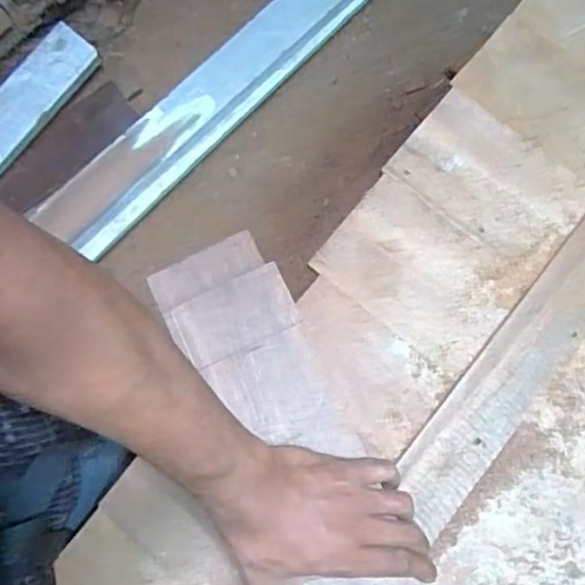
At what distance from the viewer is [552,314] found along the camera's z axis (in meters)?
0.570

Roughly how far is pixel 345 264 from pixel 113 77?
48.14 inches

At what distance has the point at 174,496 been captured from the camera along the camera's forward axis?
56.0 cm

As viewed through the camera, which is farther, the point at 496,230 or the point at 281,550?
the point at 496,230

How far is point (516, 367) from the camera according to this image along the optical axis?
56.2 centimetres

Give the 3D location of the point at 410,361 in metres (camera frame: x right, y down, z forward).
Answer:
(0.113, 0.065, 0.574)

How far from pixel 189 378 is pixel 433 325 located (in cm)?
28.0

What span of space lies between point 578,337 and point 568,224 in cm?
11.5

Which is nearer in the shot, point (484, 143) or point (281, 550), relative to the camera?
point (281, 550)

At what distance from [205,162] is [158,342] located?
3.679ft

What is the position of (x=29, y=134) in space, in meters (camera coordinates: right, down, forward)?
(-0.641, -0.389, 1.535)

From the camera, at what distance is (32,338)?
0.306 m

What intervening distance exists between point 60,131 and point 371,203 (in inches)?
48.21

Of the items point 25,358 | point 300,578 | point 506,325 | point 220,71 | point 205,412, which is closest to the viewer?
point 25,358

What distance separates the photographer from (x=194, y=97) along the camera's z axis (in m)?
1.414

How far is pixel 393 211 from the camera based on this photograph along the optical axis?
1.968 ft

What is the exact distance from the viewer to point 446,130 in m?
0.615

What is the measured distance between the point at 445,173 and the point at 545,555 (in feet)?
1.213

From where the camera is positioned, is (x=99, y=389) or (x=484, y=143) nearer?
(x=99, y=389)

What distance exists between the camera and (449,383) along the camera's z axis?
0.566 metres

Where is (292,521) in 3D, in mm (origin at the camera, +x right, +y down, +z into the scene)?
(1, 159, 434)

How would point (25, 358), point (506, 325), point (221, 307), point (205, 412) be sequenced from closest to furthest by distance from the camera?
point (25, 358), point (205, 412), point (221, 307), point (506, 325)

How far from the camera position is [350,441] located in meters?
0.485
